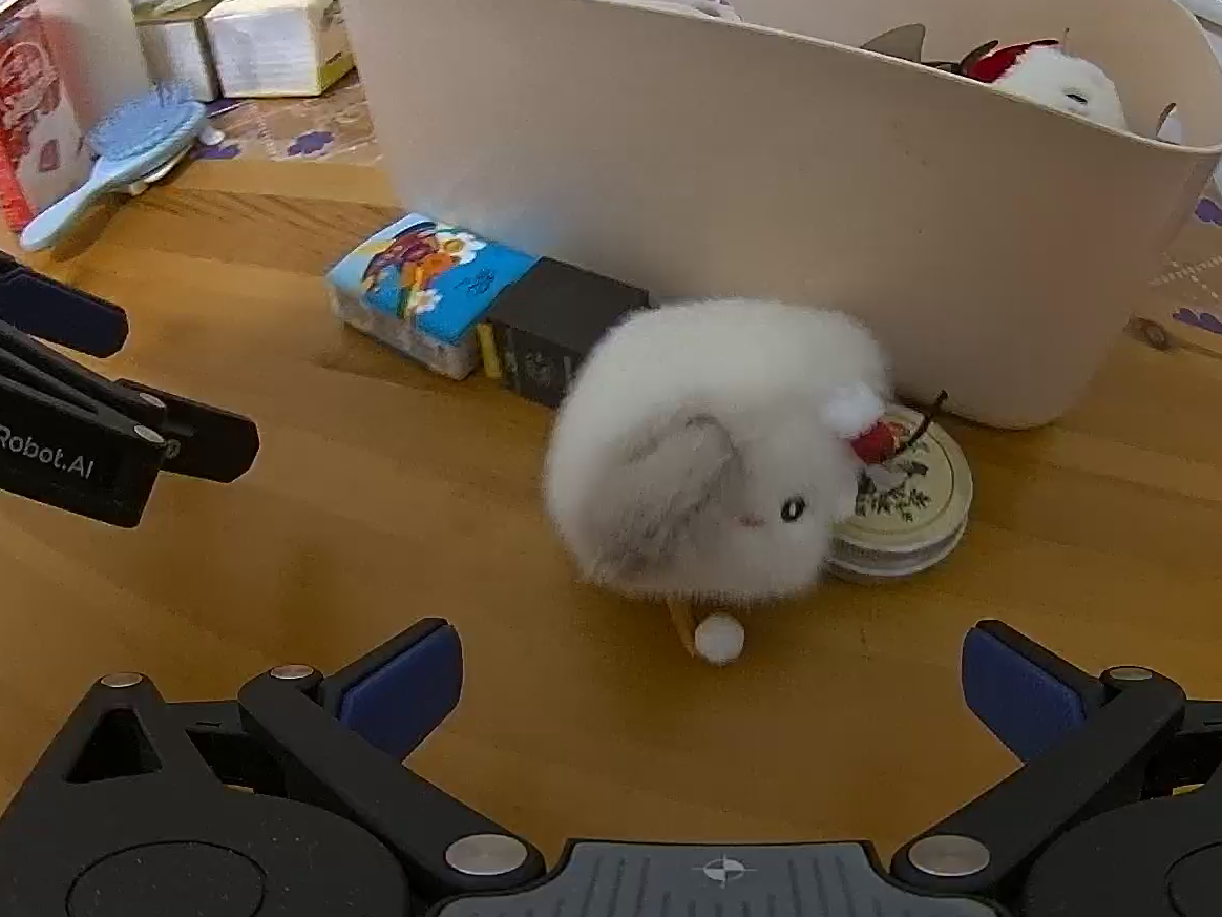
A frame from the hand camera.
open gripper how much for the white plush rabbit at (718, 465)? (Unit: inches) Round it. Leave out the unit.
3
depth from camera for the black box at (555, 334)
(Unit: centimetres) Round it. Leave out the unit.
22
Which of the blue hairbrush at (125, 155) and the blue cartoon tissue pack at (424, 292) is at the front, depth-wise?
blue cartoon tissue pack
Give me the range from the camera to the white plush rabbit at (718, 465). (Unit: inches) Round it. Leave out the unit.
6
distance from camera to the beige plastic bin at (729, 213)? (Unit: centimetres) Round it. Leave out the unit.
21
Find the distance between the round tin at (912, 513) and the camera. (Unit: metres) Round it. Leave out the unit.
0.20
